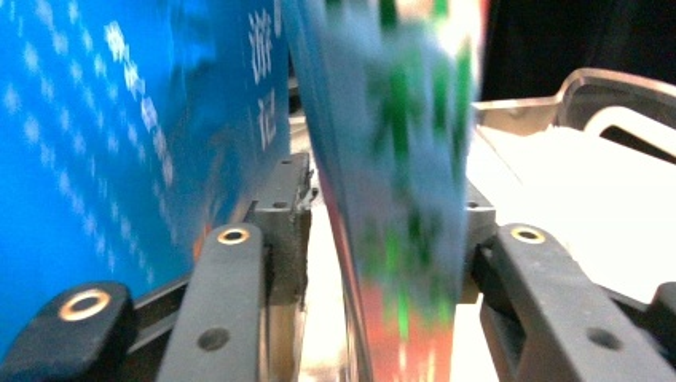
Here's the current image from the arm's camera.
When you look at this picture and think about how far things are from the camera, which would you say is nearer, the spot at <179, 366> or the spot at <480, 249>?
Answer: The spot at <179, 366>.
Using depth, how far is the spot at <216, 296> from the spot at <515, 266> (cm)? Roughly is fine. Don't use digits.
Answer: Five centimetres.
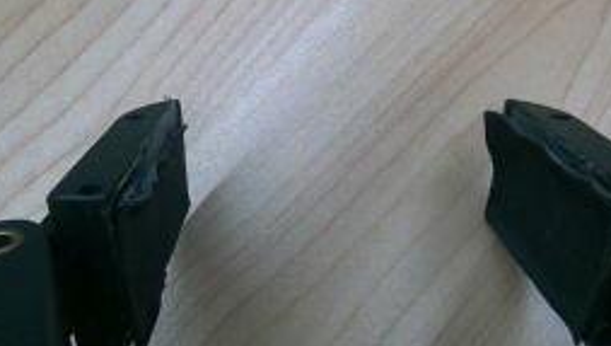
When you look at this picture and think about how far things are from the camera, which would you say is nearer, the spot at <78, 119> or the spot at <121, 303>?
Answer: The spot at <121, 303>.
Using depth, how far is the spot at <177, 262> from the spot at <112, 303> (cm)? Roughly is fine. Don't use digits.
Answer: Four centimetres.
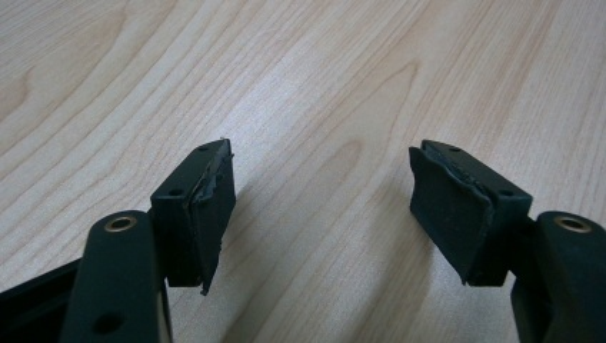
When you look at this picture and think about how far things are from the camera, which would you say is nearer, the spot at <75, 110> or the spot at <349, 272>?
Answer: The spot at <349, 272>.
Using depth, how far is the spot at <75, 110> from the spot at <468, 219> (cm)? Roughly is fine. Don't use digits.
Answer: Fourteen centimetres.
